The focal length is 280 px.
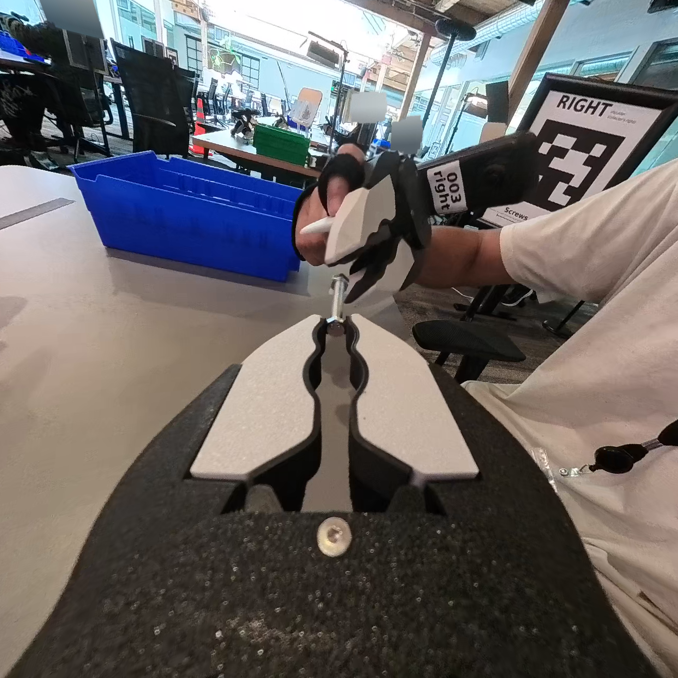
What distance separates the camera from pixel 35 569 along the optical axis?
0.152 m

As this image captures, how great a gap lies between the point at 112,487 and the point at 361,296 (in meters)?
0.206

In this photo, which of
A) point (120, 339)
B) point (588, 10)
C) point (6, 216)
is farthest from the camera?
point (588, 10)

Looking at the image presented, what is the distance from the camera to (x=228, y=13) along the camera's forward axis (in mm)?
4597

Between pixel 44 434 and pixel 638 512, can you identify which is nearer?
pixel 44 434

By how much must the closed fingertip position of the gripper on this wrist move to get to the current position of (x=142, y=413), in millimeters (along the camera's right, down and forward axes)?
(-160, 71, 90)

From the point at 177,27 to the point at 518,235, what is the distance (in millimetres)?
7293

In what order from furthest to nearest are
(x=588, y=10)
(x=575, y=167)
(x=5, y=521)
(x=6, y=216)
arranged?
(x=588, y=10) → (x=575, y=167) → (x=6, y=216) → (x=5, y=521)

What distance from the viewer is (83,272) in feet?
1.179

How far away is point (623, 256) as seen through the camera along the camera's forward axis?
33.7cm

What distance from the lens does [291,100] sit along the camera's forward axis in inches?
190.19

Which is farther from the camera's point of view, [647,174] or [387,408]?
[647,174]

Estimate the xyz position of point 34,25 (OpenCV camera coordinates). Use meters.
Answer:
(-2.263, -2.326, 2.111)

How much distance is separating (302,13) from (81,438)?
7045 millimetres

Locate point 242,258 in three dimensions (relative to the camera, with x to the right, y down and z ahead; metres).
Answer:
(-0.145, -0.122, 0.430)

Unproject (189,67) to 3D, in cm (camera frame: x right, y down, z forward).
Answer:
(-257.2, -467.3, 489.2)

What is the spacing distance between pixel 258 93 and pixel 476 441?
651.8cm

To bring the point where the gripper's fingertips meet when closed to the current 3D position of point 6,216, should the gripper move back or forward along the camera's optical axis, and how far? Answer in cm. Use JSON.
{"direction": "forward", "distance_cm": 27.2}

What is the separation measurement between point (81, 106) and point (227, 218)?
345.3 cm

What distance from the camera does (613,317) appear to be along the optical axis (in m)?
0.338

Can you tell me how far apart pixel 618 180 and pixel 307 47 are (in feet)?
7.946

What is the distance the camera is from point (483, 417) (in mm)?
76

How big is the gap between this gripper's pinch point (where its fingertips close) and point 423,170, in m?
0.183

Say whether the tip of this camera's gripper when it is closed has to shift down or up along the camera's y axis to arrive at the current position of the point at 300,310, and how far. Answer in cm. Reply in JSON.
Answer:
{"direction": "up", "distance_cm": 3.2}

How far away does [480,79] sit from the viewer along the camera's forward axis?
16.188 ft

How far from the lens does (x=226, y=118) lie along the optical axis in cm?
467.7

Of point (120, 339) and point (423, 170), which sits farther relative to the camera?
point (120, 339)
